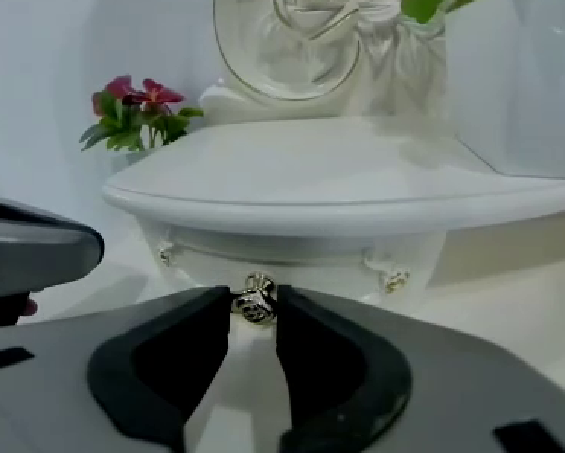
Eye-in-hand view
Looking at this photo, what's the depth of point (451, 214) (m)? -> About 0.07 meters.
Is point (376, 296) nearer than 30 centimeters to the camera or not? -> Yep.
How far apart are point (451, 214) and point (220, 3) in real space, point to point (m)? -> About 0.20 meters.
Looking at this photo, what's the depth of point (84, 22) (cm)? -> About 15 centimeters.
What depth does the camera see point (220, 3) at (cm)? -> About 12 centimeters.
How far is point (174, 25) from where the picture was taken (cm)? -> About 16 centimeters.
